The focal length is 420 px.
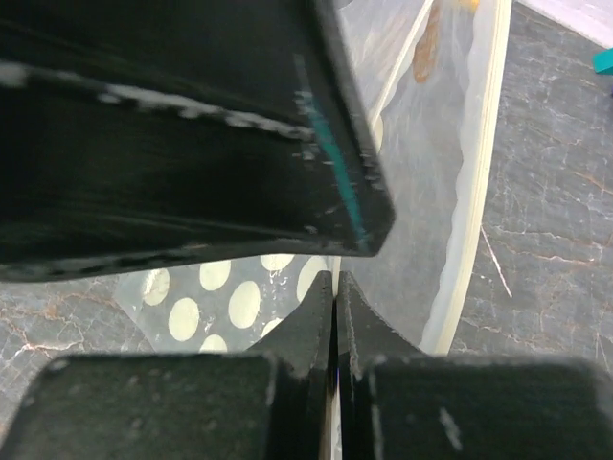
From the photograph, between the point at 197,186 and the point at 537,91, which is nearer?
the point at 197,186

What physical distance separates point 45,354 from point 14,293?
56 mm

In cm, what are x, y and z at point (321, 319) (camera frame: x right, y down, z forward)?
(0.4, 2.1, 9.7)

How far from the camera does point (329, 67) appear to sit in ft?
0.215

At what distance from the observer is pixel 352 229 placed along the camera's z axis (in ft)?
0.290

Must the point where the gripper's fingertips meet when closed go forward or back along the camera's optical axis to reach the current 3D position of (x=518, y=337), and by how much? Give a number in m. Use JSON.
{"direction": "forward", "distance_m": 0.165}

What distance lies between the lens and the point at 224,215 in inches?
2.80

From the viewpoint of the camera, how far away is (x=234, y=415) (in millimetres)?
31

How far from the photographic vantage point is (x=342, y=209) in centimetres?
8.4

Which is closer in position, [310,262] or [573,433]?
[573,433]

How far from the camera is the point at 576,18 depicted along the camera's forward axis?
458 millimetres

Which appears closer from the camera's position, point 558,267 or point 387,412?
point 387,412

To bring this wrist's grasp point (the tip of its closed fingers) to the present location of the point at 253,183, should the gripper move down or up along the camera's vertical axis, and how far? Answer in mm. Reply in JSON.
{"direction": "up", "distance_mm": 25}

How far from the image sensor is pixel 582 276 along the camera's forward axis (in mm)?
334

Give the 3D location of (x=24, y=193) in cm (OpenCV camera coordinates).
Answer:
(-3.4, -0.4, 5.3)

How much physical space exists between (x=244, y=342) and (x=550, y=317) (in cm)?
24.5

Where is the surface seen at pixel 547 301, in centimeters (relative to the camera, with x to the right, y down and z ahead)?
(20.0, 5.9, 32.6)

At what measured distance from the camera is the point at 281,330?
0.301 feet

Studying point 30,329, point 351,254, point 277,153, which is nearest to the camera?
point 277,153

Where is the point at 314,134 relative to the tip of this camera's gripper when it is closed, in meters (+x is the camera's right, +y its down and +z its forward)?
(-0.009, -0.034, -0.078)

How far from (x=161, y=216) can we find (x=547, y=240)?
0.368 metres

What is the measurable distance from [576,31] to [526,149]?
0.194 metres

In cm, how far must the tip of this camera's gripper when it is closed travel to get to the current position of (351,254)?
5.7

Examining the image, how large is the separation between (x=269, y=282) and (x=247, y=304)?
24 mm

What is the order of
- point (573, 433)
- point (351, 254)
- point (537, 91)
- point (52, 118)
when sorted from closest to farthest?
point (573, 433) < point (52, 118) < point (351, 254) < point (537, 91)

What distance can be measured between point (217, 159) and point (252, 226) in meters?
0.015

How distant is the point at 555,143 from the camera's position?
0.389 m
